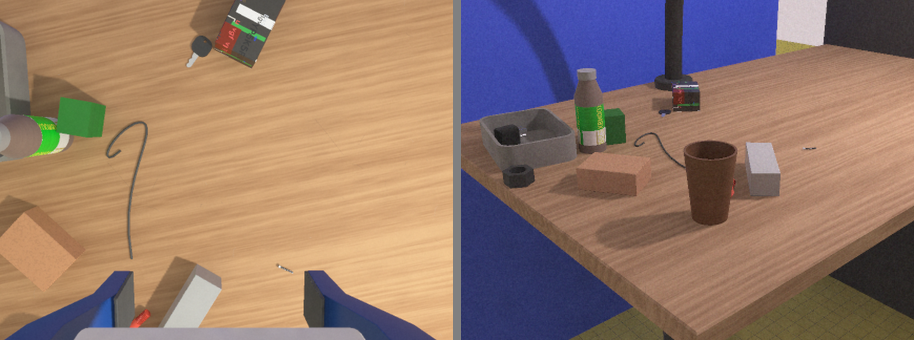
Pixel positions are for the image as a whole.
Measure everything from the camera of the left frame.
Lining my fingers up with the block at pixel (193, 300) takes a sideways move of 3 cm left.
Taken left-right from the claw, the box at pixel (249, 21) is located 4 cm right.
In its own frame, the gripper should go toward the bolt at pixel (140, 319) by 11 cm left and 19 cm down.
